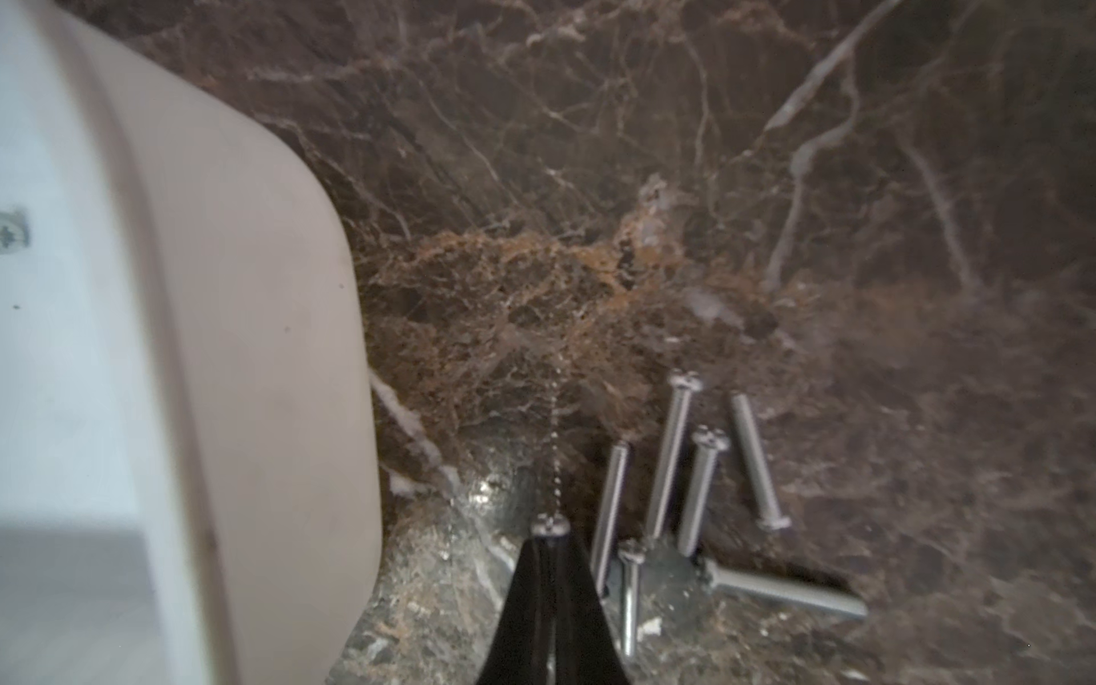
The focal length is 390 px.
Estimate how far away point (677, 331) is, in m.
0.099
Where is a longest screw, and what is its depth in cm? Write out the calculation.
Position in the image: (686, 383)
Opposite edges: (660, 535), (687, 373)
Span in pixels = √((687 − 660)² + (535 − 373)²) = 164 px
True span ≈ 4.2 cm
Depth = focal length × true span ÷ span in pixels = 390 × 4.2 ÷ 164 = 10.0 cm
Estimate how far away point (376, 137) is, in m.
0.101
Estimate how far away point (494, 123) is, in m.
0.097
